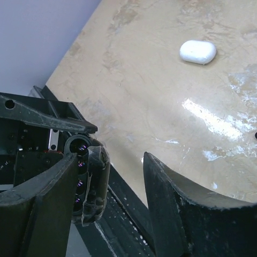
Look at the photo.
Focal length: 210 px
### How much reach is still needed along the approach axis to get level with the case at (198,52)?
Approximately 0.267 meters.

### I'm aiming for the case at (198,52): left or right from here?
From what I can see, right.

